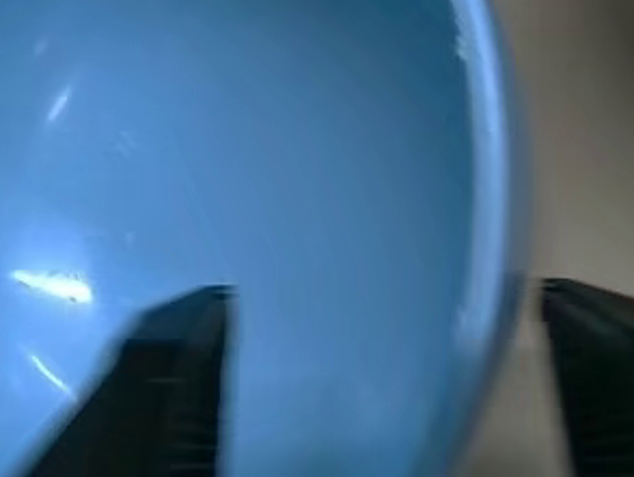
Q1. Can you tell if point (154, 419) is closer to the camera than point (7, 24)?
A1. Yep.

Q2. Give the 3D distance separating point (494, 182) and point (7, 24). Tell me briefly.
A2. Estimated: 12.5 centimetres.

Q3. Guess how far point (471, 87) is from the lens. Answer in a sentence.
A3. I'd say 8.1 centimetres.

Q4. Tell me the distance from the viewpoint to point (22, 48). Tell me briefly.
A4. Roughly 17.2 centimetres.

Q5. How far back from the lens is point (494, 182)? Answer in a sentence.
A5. The camera is 7.9 centimetres from point (494, 182).

